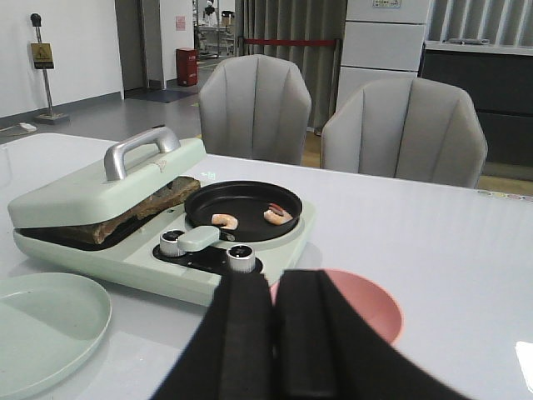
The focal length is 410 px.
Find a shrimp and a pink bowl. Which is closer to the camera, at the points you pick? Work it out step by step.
Shrimp: pixel (228, 221), depth ≈ 55.1 cm
Pink bowl: pixel (367, 297), depth ≈ 44.4 cm
Compare the depths: 44.4 < 55.1
Closer to the camera: pink bowl
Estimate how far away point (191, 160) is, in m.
0.609
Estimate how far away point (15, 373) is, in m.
0.379
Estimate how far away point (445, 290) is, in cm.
53.7
